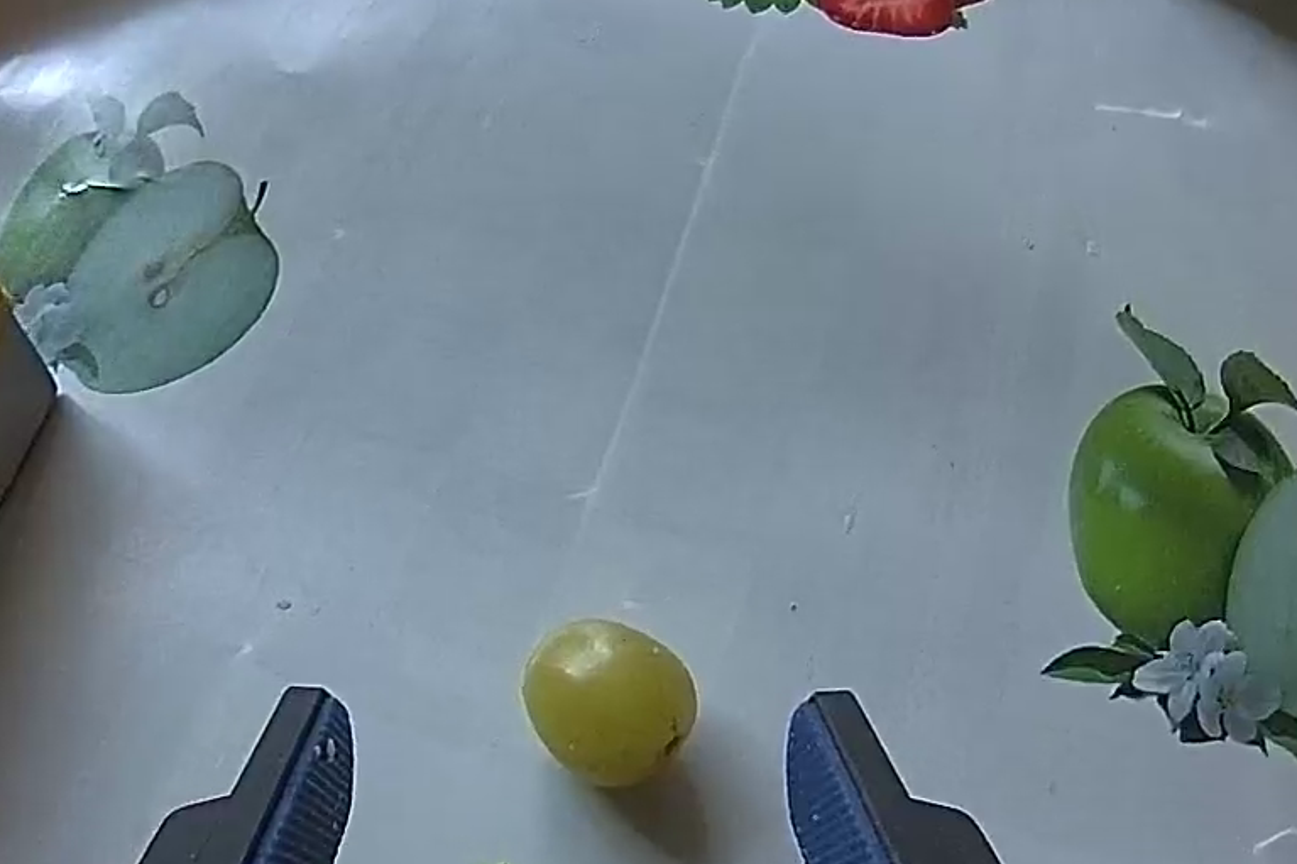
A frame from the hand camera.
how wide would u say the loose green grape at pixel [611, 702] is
0.026 meters
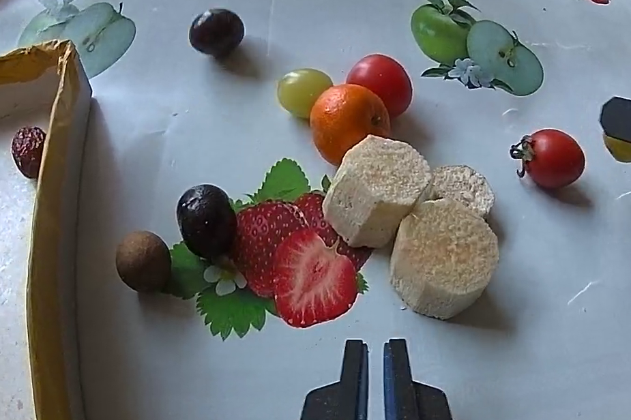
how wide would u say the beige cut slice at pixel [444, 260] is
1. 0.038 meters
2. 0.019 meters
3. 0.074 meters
1
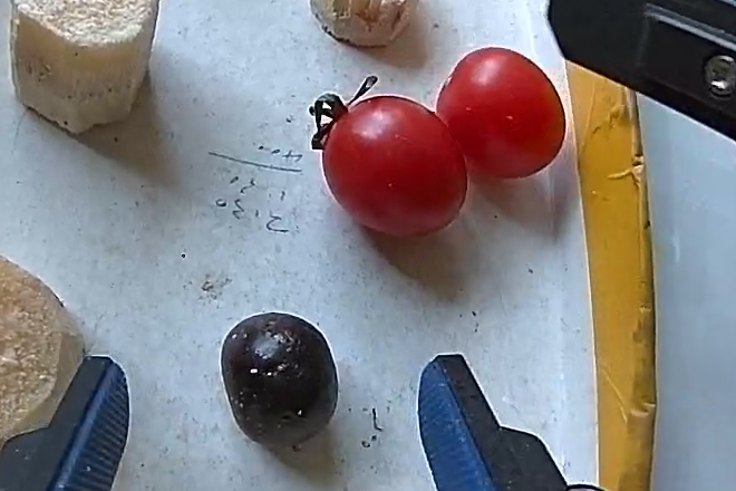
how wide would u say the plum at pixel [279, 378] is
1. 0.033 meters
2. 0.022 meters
2
